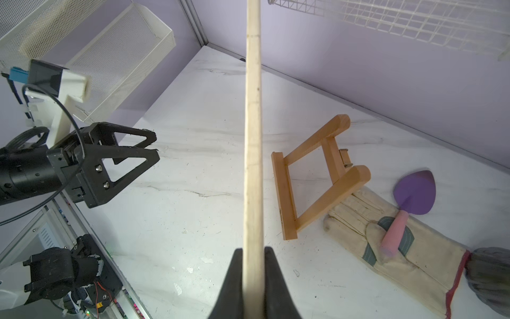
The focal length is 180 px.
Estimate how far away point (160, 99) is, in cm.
67.6
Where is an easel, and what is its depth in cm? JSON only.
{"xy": [349, 177], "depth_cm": 21.9}
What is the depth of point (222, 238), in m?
0.45
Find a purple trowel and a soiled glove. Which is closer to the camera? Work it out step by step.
Purple trowel: pixel (415, 188), depth ≈ 40.8 cm
Soiled glove: pixel (425, 268), depth ≈ 35.1 cm
Compare the depths: 35.1 < 40.8
Closer: soiled glove
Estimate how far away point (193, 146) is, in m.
0.57
